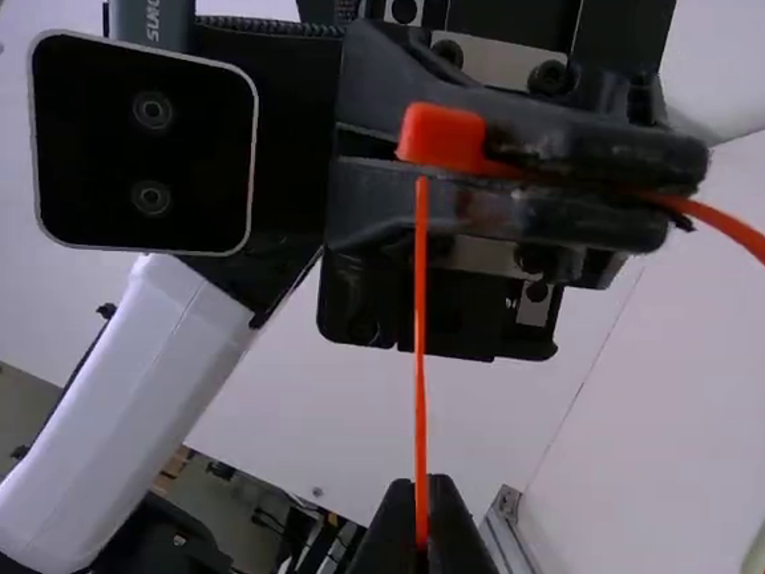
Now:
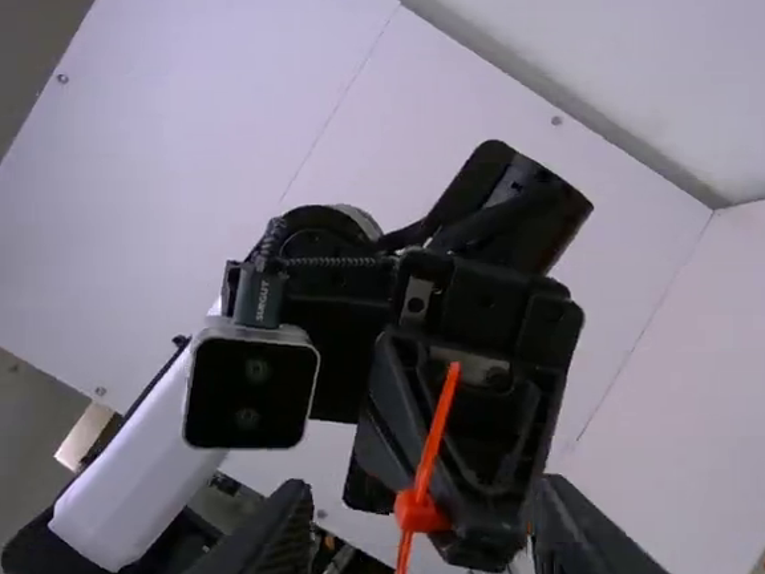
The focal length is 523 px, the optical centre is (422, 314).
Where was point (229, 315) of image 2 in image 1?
moved
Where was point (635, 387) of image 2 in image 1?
[633, 338]
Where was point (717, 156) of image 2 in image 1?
[707, 88]
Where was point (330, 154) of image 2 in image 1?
hidden
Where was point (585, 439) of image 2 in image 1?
[583, 395]
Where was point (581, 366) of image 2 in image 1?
[575, 320]
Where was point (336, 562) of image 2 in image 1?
[341, 538]
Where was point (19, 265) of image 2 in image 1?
out of view
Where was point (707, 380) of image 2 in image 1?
[708, 323]
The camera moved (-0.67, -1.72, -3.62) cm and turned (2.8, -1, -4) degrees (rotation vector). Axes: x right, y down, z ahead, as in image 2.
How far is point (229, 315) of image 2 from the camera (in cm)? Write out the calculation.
In image 1: it moved, so can't triangulate
Depth ≈ 18.0 cm
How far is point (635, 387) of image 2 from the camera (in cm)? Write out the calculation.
In image 1: (633, 338)
Lens distortion: small
With the camera's turn undone = (633, 338) rotated by (-2.8, 1, 4) degrees = (641, 379)
Parallax in y = 379 − 387 = -8 px, too small to triangulate
Depth ≈ 78.0 cm
